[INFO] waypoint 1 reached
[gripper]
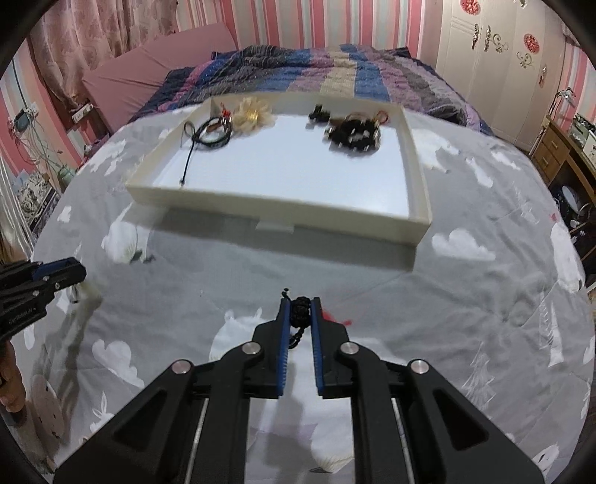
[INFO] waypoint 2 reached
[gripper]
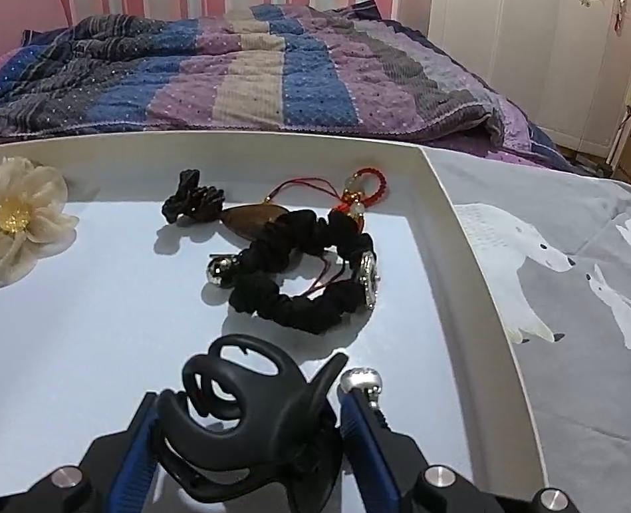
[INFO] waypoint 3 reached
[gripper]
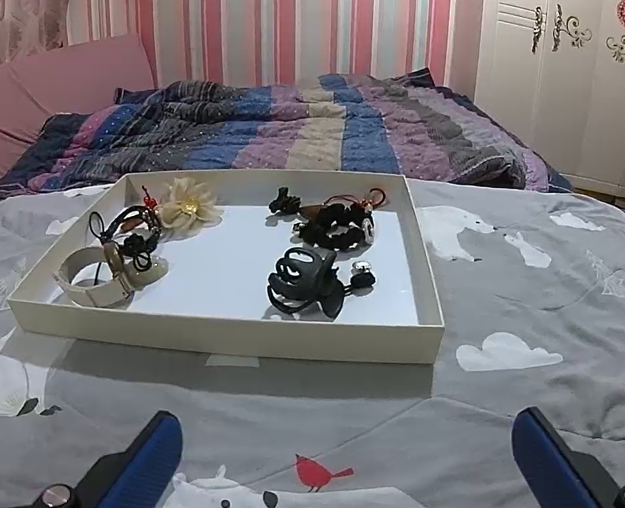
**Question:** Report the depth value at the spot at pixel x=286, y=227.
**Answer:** around 0.397 m

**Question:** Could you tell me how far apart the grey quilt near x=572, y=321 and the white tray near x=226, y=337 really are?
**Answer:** around 0.265 m

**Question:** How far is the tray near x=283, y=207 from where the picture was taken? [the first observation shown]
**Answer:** around 0.187 m

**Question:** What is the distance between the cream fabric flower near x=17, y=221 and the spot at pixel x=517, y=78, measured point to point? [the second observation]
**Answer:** around 2.523 m

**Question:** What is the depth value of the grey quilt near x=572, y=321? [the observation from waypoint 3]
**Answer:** around 0.274 m

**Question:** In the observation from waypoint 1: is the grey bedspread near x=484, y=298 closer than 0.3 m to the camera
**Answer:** yes

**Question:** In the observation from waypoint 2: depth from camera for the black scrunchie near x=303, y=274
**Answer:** around 0.187 m

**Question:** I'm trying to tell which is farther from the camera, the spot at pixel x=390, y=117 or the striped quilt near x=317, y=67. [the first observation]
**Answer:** the striped quilt near x=317, y=67

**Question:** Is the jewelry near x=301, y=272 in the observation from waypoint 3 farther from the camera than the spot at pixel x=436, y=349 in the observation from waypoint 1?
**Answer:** yes

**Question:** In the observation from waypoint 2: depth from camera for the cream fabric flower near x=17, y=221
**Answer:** around 0.169 m

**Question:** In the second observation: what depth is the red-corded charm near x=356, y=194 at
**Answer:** around 0.230 m

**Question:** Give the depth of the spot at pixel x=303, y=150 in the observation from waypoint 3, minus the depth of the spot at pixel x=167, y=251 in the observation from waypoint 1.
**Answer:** 1.024 m

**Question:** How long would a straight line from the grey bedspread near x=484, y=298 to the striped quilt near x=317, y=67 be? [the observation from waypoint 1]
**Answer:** around 1.547 m

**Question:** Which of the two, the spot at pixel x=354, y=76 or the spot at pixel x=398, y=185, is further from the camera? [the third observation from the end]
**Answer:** the spot at pixel x=354, y=76

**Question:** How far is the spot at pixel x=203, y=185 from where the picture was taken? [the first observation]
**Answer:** around 0.246 m

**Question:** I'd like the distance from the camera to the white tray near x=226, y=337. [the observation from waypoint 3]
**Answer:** around 0.246 m

